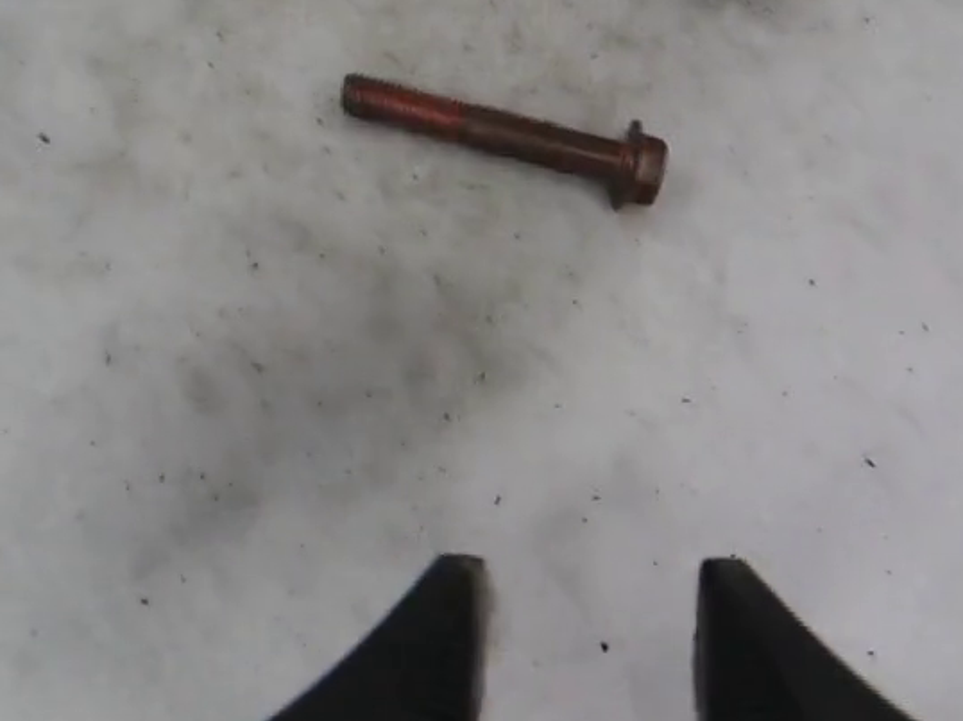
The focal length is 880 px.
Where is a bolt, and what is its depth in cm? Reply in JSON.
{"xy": [507, 135], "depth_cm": 20.1}
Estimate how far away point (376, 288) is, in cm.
19.8
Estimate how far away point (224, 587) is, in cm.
18.2
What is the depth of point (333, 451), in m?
0.190
